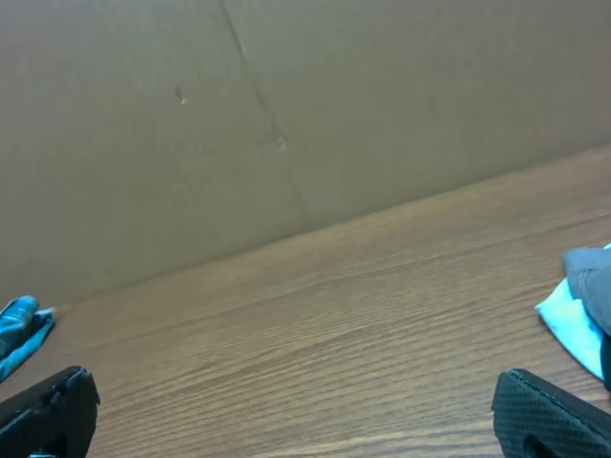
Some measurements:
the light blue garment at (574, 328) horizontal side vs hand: right
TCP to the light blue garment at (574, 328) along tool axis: 7.0 in
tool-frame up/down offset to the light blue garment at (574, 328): 4.6 in down
